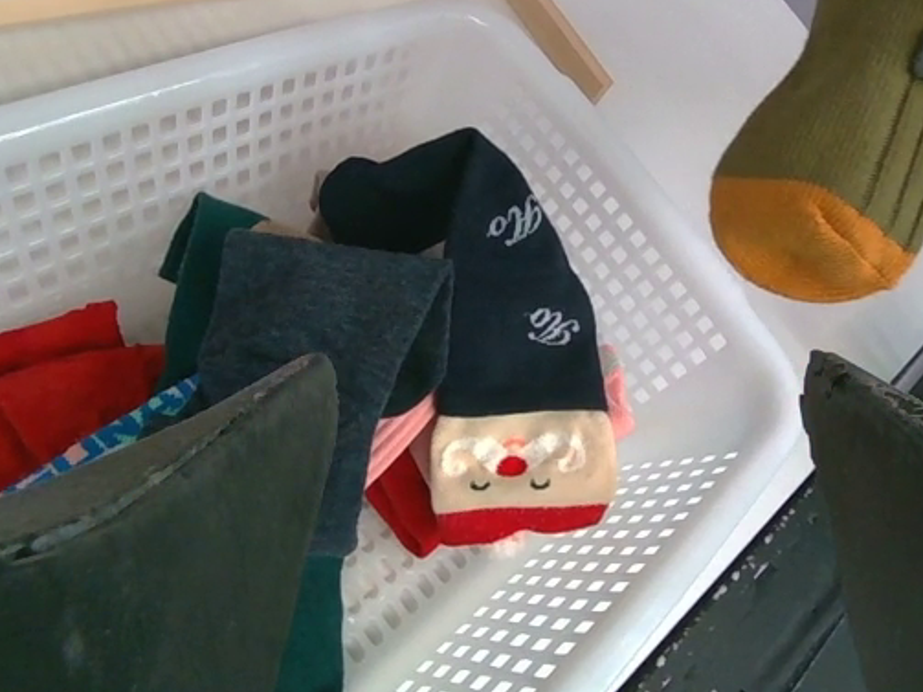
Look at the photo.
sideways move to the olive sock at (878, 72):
8.8 cm right
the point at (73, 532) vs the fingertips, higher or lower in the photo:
lower
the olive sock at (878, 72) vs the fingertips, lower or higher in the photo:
higher
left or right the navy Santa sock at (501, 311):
left
